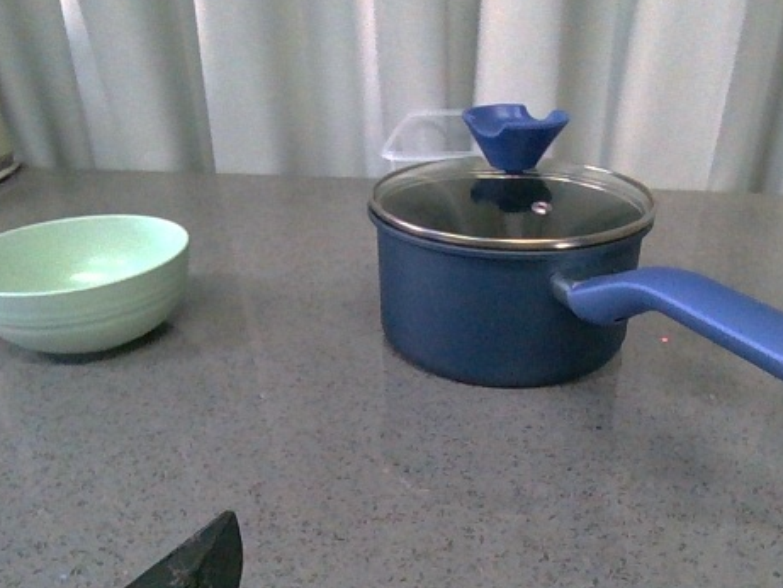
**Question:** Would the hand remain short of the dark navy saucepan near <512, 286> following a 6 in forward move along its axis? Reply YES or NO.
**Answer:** YES

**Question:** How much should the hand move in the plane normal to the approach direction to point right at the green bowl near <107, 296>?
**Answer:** Left 202 mm, down 79 mm.

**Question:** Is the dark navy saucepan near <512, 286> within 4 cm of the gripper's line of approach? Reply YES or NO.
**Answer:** NO

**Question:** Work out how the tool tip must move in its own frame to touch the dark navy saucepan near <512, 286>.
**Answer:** Right 23 mm, down 65 mm, forward 256 mm.

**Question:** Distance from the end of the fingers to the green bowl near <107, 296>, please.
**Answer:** Roughly 351 mm.

